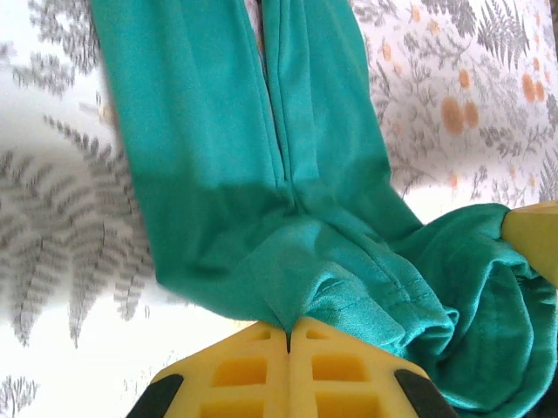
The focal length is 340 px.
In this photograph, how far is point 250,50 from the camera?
201 mm

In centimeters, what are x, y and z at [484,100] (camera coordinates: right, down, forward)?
(23.2, -12.5, 38.6)

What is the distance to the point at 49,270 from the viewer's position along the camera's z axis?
0.145 m

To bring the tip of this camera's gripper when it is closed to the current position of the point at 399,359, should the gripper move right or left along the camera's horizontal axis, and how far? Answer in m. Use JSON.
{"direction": "right", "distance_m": 0.022}

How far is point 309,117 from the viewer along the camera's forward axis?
0.722ft

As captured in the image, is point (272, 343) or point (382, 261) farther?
point (382, 261)

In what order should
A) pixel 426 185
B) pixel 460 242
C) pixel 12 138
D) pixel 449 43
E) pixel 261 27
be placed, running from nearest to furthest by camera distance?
pixel 12 138, pixel 460 242, pixel 261 27, pixel 426 185, pixel 449 43

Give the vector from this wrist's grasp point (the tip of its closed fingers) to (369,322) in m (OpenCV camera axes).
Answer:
(0.027, 0.003, 0.018)

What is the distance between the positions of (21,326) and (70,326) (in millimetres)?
17

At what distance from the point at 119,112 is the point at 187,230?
0.213 ft

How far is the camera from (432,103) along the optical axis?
0.324m

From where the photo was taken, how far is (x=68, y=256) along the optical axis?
0.489 feet

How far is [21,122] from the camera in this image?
0.471 ft

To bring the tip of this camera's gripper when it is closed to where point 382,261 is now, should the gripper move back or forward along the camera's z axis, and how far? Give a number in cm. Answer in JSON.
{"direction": "forward", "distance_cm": 5.8}

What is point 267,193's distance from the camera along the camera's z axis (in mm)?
199

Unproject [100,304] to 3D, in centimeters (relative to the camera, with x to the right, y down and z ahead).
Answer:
(-8.3, 4.4, 15.5)

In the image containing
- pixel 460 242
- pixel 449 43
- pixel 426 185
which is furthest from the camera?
pixel 449 43

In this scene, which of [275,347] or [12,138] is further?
[12,138]

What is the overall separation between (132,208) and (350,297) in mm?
115

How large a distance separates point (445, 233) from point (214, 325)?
13.1 centimetres

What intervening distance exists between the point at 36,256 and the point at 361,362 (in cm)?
14.2

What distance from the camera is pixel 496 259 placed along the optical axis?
149mm

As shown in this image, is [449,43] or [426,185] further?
[449,43]

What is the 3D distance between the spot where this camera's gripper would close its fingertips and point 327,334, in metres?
0.018

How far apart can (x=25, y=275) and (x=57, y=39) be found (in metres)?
0.106

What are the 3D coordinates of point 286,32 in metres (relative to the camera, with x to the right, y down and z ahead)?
(0.003, -0.113, 0.215)

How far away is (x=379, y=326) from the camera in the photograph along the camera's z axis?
11.3cm
